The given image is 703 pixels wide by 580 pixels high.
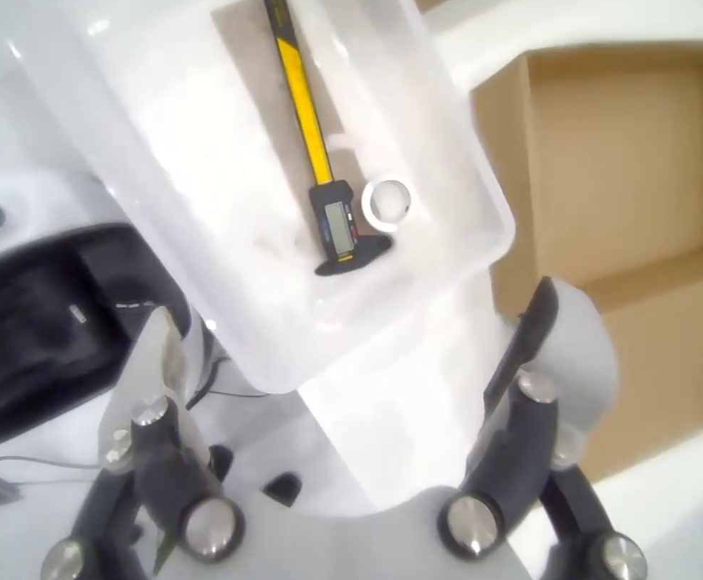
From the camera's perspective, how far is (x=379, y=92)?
0.28 metres

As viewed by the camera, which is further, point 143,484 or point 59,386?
point 59,386

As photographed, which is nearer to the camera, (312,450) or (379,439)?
(379,439)

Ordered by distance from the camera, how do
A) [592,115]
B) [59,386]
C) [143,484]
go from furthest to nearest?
[59,386], [592,115], [143,484]

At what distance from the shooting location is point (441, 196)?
0.31 meters

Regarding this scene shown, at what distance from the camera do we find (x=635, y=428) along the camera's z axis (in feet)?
1.30

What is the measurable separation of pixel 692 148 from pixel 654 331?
0.22 metres

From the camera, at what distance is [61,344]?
0.68 metres

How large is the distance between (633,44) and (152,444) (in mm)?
396

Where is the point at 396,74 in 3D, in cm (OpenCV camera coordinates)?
(3.7, -18.0, 28.5)

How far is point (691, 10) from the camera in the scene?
32.9 centimetres

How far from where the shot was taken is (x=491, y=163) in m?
0.29

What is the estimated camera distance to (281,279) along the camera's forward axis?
298 mm

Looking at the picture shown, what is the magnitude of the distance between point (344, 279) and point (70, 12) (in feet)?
0.95

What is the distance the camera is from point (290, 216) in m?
0.29

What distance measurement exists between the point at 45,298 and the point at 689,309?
101.0 cm

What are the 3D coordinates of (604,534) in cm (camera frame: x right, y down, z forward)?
(5.2, 5.0, 6.6)

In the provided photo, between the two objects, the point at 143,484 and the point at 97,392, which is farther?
the point at 97,392

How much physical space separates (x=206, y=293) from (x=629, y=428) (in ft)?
1.59

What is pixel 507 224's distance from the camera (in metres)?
0.22

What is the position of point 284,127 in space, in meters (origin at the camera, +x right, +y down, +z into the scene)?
(-0.056, -0.130, 0.275)

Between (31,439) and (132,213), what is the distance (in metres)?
0.73

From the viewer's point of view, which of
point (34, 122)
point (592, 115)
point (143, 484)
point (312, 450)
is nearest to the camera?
point (143, 484)
